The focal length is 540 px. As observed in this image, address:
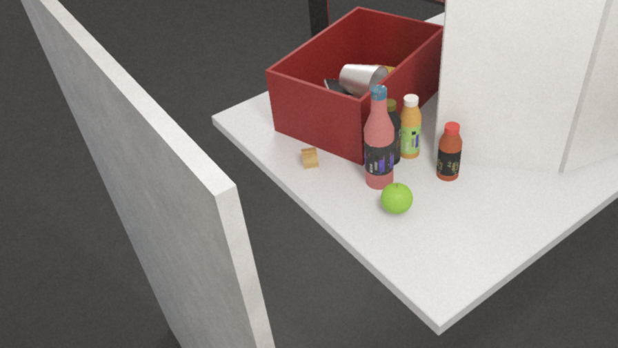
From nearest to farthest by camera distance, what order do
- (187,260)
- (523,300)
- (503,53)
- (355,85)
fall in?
(187,260)
(503,53)
(355,85)
(523,300)

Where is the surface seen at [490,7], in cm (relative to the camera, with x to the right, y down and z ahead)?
(31.7, -29.1, 94.1)

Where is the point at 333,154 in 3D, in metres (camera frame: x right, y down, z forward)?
(0.057, -0.046, 1.244)

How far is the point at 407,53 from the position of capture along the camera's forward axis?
1.414m

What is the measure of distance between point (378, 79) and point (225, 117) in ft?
1.337

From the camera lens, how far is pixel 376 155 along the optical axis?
1.080m

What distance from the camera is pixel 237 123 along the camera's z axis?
137.5 cm

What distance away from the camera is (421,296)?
0.928 m

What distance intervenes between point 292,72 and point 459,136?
0.438 m

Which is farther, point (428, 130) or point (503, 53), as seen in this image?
point (428, 130)

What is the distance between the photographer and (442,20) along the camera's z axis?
5.589 ft

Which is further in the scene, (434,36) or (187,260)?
(434,36)

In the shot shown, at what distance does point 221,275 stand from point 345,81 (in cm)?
78.1

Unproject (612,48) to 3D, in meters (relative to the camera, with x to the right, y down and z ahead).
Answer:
(0.536, -0.221, 0.948)

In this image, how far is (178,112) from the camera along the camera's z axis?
2.709 meters

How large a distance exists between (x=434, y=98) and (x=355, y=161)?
32.1cm

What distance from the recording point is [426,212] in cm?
107.8

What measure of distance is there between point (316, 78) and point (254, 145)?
0.251 meters

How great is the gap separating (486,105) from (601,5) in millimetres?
263

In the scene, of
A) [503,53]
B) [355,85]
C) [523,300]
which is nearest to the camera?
[503,53]

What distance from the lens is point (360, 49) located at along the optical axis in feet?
4.946

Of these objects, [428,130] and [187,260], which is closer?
[187,260]

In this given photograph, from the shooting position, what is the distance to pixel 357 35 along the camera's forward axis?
4.835 ft
